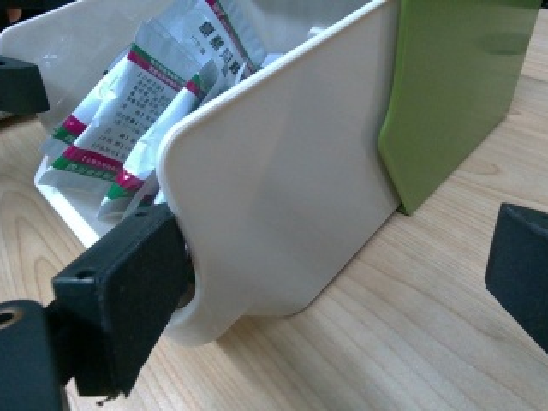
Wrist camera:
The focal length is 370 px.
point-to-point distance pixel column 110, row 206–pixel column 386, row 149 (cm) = 10.9
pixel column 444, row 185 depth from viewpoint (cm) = 20.5
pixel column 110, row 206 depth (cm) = 14.8
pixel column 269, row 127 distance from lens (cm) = 9.5
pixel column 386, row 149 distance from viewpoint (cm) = 14.2
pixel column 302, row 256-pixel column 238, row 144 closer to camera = pixel column 238, row 144
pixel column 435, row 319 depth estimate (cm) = 15.3
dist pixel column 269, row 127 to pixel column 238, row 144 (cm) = 1.0
